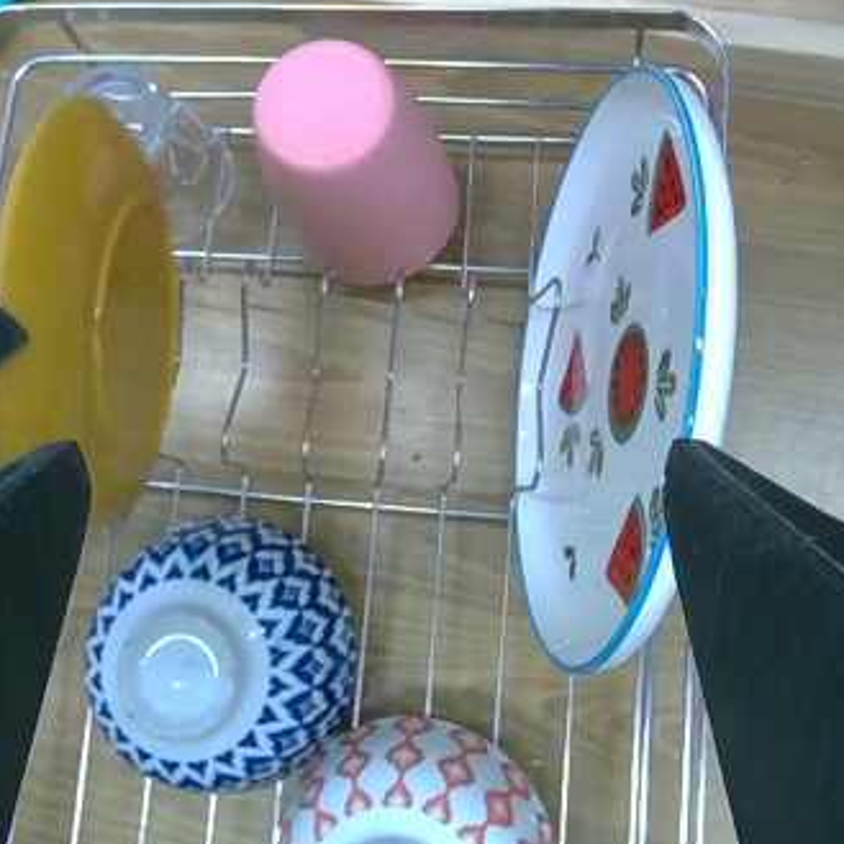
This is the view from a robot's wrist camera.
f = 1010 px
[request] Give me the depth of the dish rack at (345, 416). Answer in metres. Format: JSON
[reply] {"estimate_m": 0.476}
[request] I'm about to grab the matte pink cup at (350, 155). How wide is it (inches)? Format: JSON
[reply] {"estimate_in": 2.6}
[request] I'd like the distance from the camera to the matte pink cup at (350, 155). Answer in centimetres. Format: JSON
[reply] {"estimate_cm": 35.5}
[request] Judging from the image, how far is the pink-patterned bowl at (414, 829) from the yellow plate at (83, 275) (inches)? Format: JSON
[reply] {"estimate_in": 9.3}
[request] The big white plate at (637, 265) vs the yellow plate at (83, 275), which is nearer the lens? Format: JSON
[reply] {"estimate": "yellow plate"}
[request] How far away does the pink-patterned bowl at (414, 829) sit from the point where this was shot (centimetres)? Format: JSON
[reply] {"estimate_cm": 36.9}
